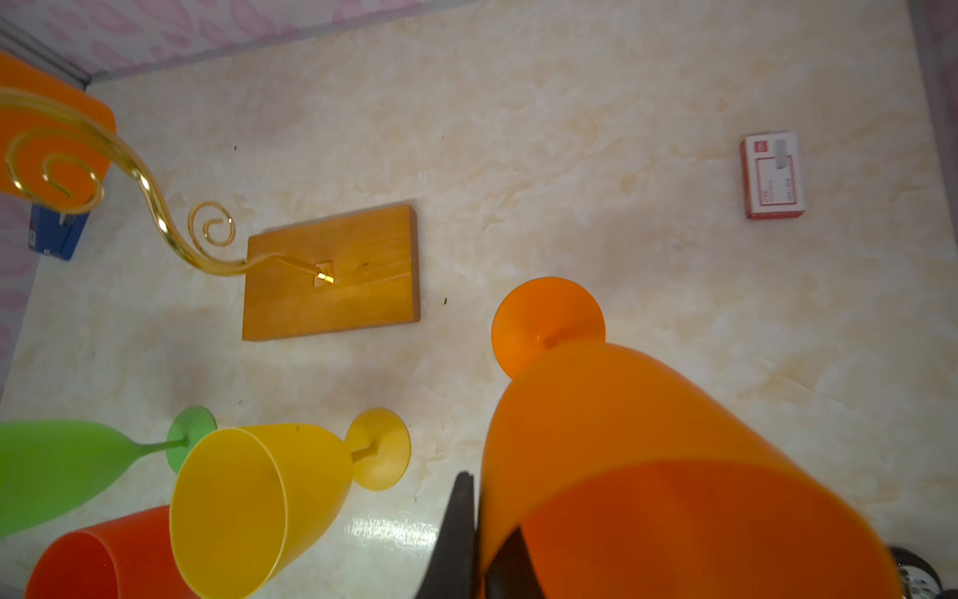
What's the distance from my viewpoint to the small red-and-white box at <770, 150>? 29.9 centimeters
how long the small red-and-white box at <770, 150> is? 7.5 centimeters
